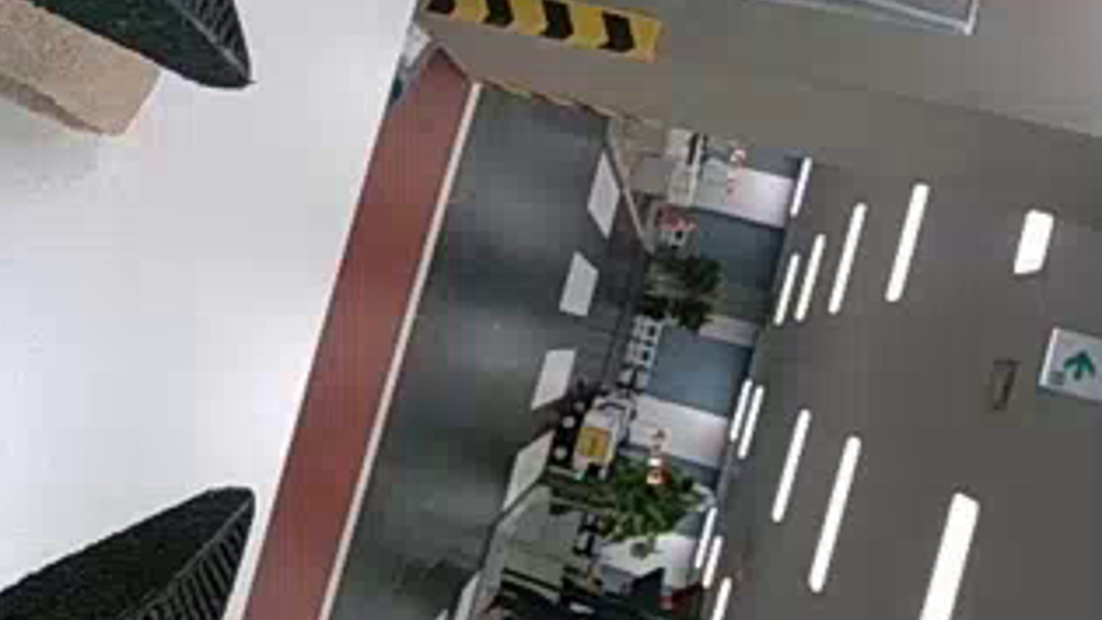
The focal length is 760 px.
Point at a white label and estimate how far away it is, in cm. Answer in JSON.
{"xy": [1079, 373], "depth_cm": 276.9}
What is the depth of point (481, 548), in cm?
598.7
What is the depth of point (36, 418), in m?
0.370
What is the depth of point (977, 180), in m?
2.526
